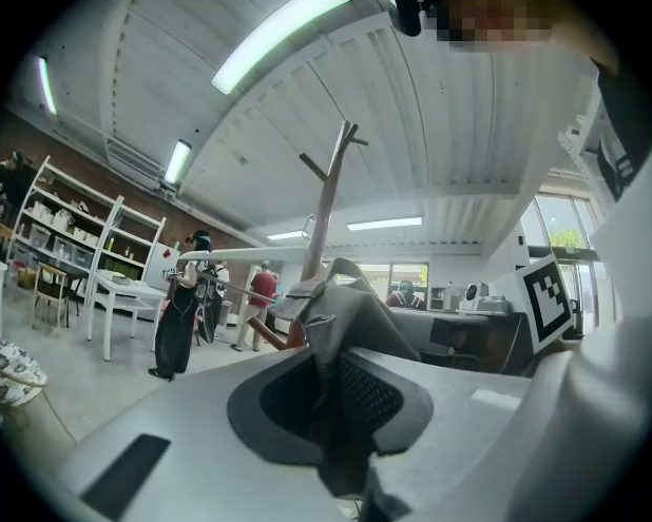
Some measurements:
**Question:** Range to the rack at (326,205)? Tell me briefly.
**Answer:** From the viewpoint of this photo, the rack at (326,205) is 350 millimetres away.

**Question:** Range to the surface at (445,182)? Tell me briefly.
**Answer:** From the viewpoint of this photo, the surface at (445,182) is 1712 millimetres away.

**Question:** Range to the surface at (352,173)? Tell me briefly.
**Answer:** From the viewpoint of this photo, the surface at (352,173) is 2021 millimetres away.

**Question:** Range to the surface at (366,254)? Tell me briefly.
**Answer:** From the viewpoint of this photo, the surface at (366,254) is 4146 millimetres away.

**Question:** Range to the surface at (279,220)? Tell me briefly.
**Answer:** From the viewpoint of this photo, the surface at (279,220) is 3619 millimetres away.

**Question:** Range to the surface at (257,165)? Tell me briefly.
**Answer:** From the viewpoint of this photo, the surface at (257,165) is 2108 millimetres away.

